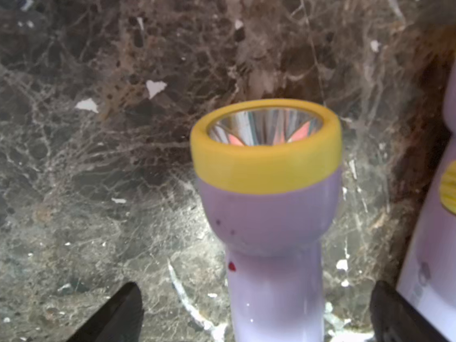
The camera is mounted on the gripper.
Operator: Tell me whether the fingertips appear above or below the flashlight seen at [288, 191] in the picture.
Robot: below
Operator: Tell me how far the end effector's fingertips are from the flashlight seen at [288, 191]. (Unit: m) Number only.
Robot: 0.046
